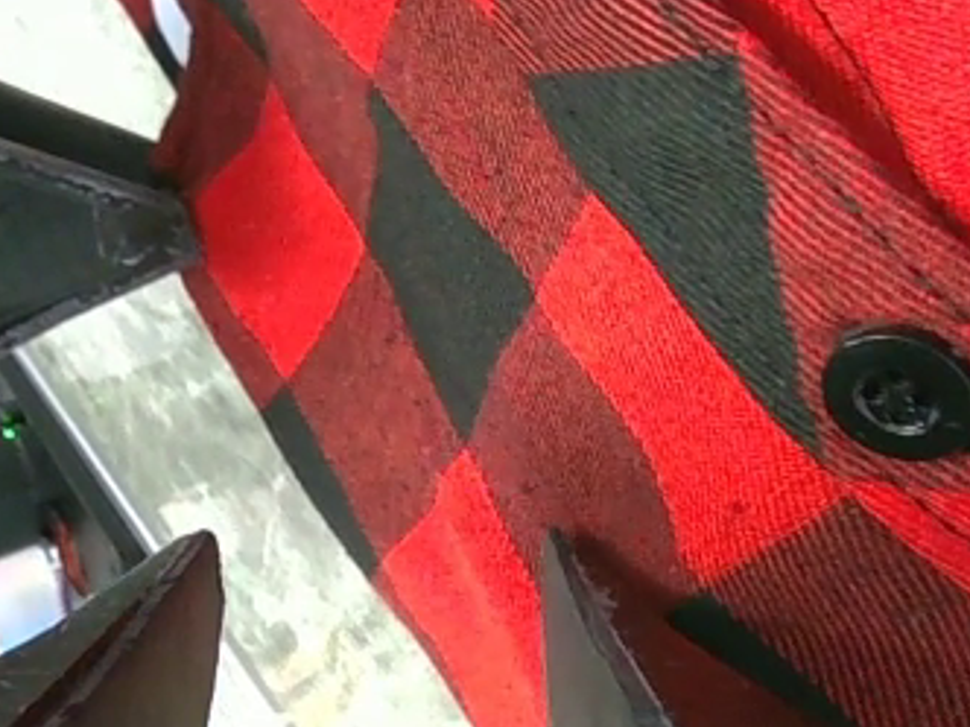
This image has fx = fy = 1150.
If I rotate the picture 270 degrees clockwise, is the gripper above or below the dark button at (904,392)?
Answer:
below
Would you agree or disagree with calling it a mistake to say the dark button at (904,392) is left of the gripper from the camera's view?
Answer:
agree
